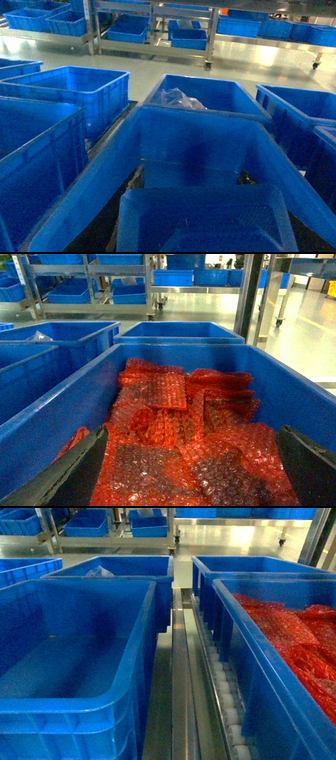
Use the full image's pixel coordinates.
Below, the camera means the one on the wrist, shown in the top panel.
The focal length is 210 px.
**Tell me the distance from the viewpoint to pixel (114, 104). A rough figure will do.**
83 cm

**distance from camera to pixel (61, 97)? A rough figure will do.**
63 cm

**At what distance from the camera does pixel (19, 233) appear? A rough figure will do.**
34 cm

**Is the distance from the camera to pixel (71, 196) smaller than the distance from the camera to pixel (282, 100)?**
yes

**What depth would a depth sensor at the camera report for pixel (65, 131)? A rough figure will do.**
45 cm

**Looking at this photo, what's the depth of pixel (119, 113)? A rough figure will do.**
90 cm

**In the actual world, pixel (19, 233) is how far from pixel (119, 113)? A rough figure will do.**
61 cm

